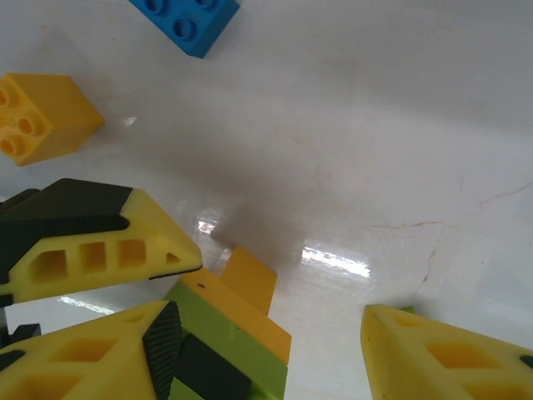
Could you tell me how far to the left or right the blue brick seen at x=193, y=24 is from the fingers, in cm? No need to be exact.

left: 3 cm

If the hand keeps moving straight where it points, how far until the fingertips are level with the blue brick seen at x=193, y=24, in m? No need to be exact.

0.09 m

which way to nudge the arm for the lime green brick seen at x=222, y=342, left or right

left

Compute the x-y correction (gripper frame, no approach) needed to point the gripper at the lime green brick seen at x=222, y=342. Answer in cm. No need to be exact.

left: 2 cm and down: 3 cm

